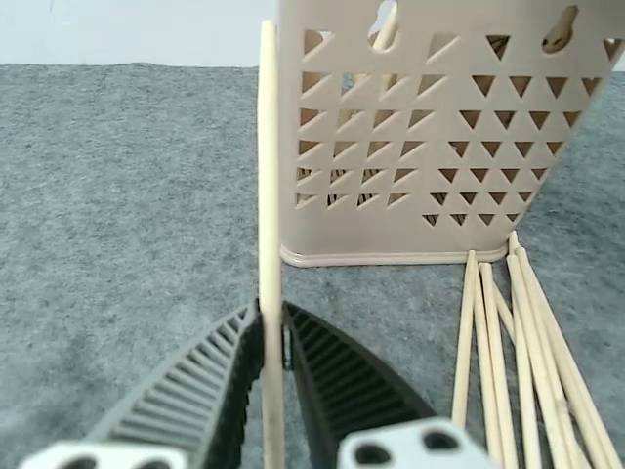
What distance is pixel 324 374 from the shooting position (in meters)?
0.094

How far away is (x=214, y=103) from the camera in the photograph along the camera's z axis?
0.371 meters

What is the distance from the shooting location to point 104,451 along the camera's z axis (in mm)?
70

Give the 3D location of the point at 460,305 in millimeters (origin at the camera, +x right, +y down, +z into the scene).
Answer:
(81, 38, 240)

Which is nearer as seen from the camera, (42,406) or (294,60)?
(294,60)

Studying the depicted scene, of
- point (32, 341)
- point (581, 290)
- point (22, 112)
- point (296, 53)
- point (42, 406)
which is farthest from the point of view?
point (22, 112)

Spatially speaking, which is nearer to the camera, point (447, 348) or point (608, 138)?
point (447, 348)

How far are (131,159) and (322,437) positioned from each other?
0.280 m

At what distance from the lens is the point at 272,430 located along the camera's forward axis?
12.7 centimetres

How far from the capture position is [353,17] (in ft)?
0.507

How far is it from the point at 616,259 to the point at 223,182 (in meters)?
0.254

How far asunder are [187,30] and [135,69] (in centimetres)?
5.9

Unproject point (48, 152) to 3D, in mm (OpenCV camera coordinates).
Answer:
(-186, -59, 312)

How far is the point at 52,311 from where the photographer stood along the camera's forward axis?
0.733 feet

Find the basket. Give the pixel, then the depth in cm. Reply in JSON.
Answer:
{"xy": [420, 147], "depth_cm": 19.9}

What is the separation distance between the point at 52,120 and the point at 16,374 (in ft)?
0.711

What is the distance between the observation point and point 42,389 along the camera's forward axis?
19.6cm

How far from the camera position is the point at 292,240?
9.58 inches
